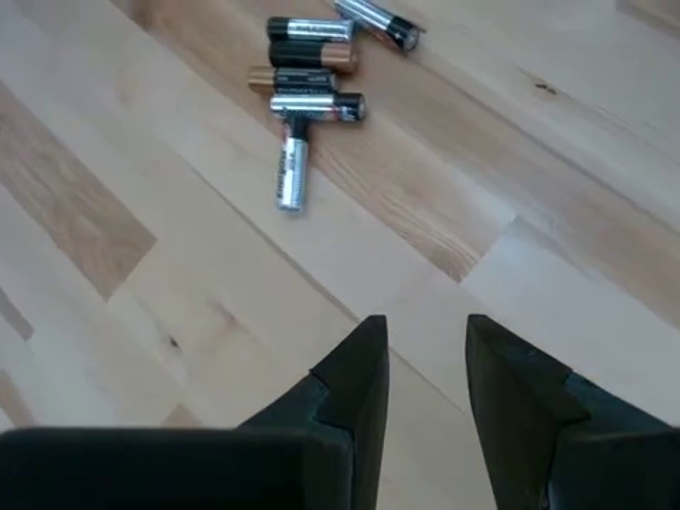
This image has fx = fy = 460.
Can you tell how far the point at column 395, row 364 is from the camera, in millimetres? 216 millimeters
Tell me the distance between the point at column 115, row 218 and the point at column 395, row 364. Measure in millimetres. 186 millimeters
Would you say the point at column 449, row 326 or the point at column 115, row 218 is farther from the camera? The point at column 115, row 218
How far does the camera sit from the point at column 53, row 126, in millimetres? 310 millimeters
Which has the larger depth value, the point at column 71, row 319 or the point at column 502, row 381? The point at column 71, row 319
